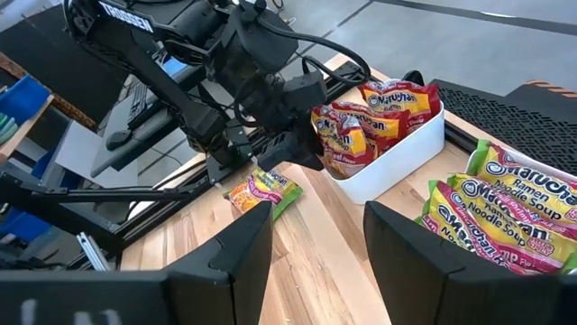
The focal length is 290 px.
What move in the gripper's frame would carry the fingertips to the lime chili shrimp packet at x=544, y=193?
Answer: right: 23.3cm / down: 6.9cm / forward: 15.6cm
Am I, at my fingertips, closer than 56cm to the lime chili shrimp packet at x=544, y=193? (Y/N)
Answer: Y
